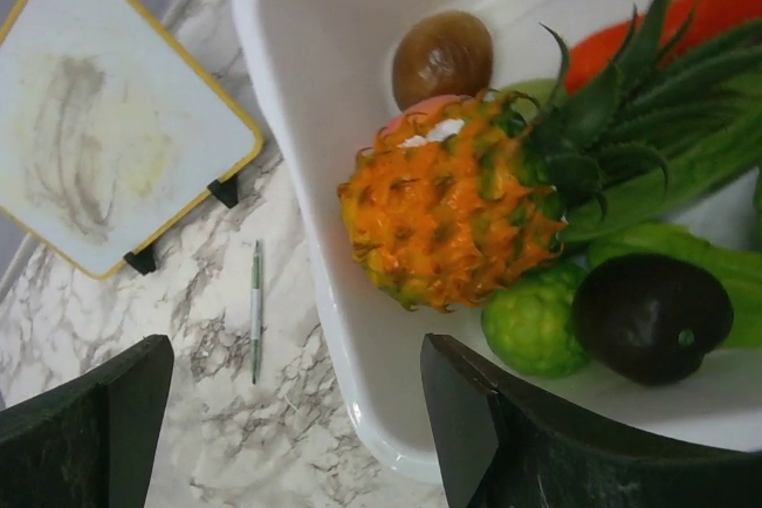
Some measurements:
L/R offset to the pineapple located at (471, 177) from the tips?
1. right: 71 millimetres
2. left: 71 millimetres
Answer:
1.
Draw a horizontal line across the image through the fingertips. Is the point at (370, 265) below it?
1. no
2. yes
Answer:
1.
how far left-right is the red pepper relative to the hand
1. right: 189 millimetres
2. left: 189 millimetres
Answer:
1.
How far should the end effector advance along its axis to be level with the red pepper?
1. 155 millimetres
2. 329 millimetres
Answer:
1.
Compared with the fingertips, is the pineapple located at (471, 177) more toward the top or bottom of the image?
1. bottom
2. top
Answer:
2.
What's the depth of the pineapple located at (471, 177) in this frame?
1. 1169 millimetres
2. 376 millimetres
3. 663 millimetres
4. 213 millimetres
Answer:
4.
